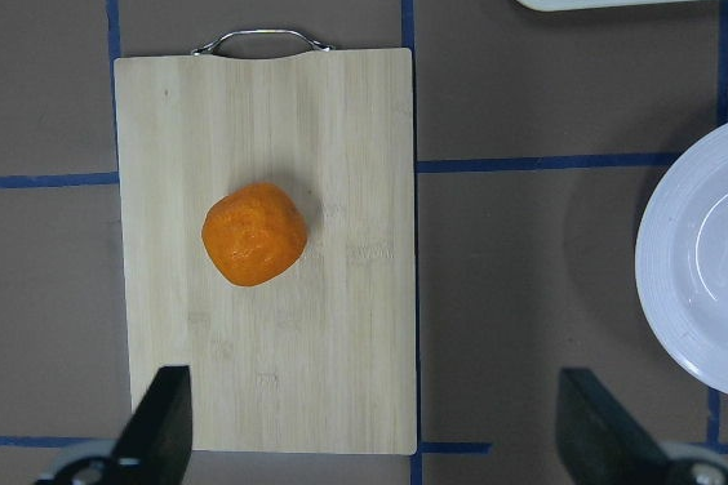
Would you mind estimating how wide the orange is? (Unit: centimetres) Digits only.
Answer: 7.3
